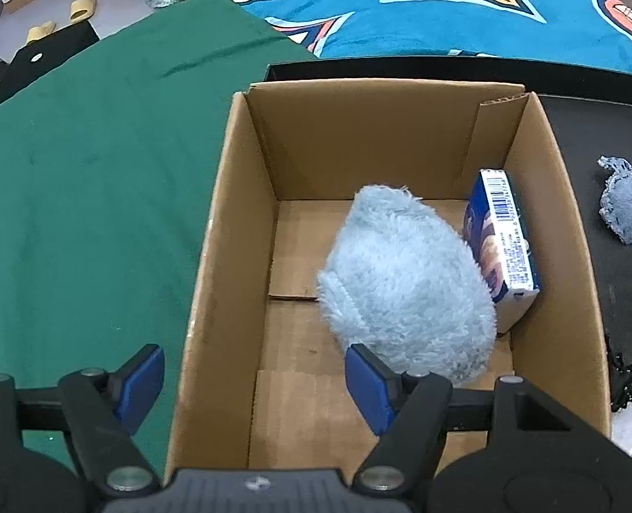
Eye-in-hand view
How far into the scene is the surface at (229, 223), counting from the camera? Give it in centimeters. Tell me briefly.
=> The estimated depth of the surface at (229, 223) from the camera is 18.0 cm.
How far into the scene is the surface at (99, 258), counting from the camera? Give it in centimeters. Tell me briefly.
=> The estimated depth of the surface at (99, 258) from the camera is 30.3 cm.
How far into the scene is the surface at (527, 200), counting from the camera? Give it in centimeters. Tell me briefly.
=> The estimated depth of the surface at (527, 200) from the camera is 19.8 cm.
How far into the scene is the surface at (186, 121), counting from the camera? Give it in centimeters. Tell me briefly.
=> The estimated depth of the surface at (186, 121) from the camera is 36.0 cm.
